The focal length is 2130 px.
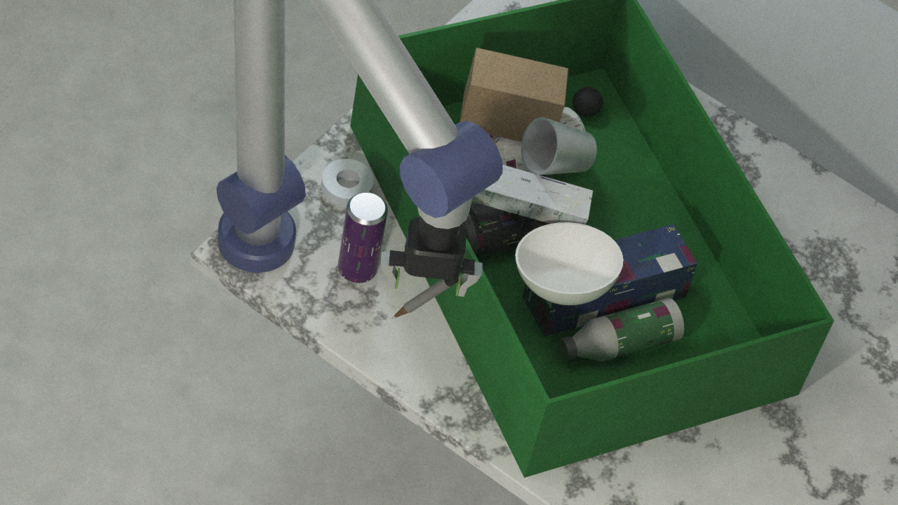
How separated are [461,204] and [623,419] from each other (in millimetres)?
437

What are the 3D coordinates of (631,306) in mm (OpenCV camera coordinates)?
(242, 71, 2821)

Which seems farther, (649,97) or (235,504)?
(235,504)

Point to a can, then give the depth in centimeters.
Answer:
(362, 237), 272.5 centimeters

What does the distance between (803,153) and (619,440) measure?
60.1cm

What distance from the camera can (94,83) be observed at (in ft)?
12.560

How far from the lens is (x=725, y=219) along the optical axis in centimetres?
285.6

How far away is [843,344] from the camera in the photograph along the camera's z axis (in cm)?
285.5

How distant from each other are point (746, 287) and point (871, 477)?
30.3 cm

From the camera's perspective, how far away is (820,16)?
2.868 metres

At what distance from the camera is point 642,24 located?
2943mm

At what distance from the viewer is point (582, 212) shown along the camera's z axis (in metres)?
2.764

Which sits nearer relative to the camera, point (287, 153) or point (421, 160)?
point (421, 160)

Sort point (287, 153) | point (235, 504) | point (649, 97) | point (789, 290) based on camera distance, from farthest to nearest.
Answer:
point (287, 153) > point (235, 504) > point (649, 97) > point (789, 290)

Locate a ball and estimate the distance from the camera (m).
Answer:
(587,102), 3.004 m

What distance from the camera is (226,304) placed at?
3.576 m

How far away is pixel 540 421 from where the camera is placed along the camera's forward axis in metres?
2.561

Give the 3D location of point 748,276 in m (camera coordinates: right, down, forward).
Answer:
(0.399, 0.032, 2.832)

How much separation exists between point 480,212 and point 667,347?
11.99 inches
